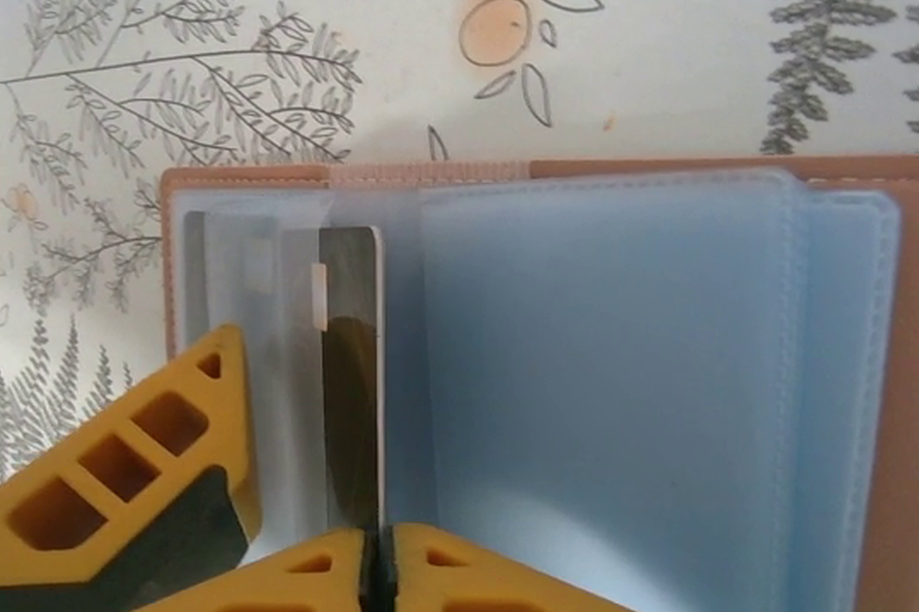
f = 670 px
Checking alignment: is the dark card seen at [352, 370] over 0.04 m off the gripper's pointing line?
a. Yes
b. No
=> b
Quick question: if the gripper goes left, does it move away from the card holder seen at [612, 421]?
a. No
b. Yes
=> b
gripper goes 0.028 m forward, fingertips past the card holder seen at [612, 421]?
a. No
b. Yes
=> b
